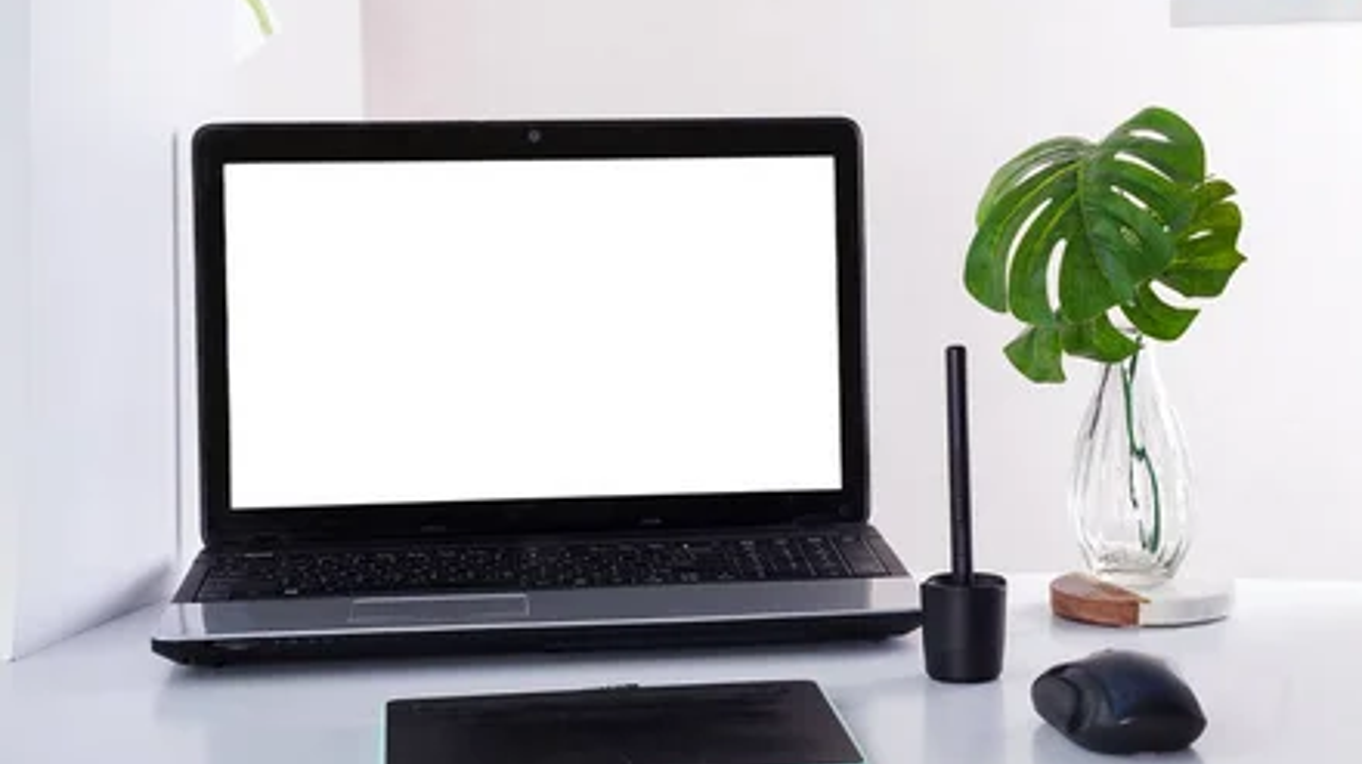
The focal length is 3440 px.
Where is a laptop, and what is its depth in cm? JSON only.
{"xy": [530, 388], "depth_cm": 199.7}
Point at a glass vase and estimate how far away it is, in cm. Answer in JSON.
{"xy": [1131, 477], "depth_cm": 195.2}
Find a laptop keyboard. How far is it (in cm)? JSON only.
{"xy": [537, 564], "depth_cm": 193.1}
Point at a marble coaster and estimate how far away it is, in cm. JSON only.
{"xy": [1140, 601], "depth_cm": 190.0}
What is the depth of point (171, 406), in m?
2.014
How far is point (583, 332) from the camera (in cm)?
200.8
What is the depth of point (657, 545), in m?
1.968
